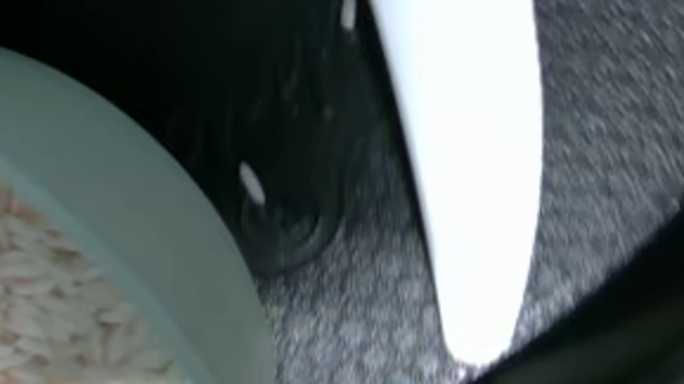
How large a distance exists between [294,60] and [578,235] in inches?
2.16

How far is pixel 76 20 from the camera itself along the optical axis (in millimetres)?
118

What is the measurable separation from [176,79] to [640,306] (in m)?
0.084

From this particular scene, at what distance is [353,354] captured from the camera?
0.442 ft

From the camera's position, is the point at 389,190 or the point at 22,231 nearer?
the point at 22,231

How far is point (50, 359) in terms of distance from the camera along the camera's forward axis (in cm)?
10.9

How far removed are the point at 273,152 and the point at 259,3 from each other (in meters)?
0.023

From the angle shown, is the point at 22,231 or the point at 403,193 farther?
the point at 403,193

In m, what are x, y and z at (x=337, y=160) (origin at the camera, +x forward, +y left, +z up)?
(0.125, 0.001, 0.005)

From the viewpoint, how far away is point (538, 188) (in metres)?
0.128

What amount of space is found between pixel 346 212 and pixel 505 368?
0.039 m

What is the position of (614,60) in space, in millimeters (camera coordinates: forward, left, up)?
(124, -42, 20)

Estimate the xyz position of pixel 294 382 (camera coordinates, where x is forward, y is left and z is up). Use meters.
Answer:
(0.135, 0.009, -0.034)

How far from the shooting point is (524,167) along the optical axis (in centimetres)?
12.5

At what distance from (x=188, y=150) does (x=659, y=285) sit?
8.0cm

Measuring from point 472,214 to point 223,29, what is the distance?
0.049m

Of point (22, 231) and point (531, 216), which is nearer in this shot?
point (22, 231)

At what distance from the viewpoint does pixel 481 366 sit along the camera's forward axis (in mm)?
135

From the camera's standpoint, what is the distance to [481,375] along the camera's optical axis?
13.6cm

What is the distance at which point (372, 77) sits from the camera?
0.401ft

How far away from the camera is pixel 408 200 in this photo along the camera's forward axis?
0.128m
